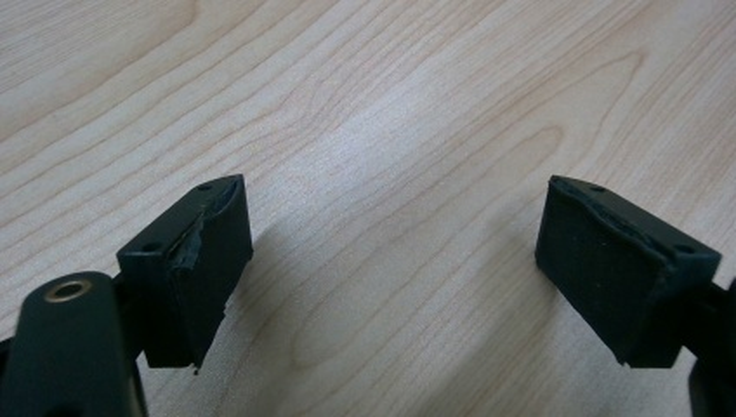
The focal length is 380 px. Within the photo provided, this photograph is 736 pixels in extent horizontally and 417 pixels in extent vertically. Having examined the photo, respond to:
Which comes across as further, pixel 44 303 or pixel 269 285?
pixel 269 285

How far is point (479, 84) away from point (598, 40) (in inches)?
1.96

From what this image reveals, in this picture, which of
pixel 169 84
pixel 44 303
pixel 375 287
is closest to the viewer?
pixel 44 303

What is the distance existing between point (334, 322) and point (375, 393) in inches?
0.76

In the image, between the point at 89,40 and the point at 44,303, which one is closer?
the point at 44,303

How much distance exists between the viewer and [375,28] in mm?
136

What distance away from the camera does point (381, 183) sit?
110 millimetres

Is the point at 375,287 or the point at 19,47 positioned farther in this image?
the point at 19,47

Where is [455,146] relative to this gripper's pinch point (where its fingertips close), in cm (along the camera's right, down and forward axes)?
(1.7, -2.1, 0.4)

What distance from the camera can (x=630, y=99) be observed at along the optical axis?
12.3cm

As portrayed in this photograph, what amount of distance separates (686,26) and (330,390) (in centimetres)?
17.4

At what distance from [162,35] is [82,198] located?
0.066 m

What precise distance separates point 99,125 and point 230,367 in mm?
87

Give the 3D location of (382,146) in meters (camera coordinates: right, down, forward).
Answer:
(0.004, -0.019, 0.115)

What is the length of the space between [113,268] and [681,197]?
0.160 m

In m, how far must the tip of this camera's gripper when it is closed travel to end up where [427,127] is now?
0.030

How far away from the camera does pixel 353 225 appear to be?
10.5 centimetres

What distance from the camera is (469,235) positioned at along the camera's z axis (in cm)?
10.4

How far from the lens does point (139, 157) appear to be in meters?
0.114

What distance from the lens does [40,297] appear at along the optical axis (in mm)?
60

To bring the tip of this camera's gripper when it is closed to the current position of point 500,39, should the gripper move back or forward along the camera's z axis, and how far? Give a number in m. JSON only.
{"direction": "forward", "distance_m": 0.023}

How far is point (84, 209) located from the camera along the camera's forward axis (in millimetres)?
106

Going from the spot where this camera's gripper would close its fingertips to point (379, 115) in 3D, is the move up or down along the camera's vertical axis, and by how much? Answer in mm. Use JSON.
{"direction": "up", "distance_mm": 32}

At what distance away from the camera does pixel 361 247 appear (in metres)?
0.102

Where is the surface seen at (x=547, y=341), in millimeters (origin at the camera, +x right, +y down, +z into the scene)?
(44, 33, 92)

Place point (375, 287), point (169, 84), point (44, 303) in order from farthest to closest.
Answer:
point (169, 84)
point (375, 287)
point (44, 303)

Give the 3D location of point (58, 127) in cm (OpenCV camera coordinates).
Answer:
(-9.8, -2.6, 11.8)
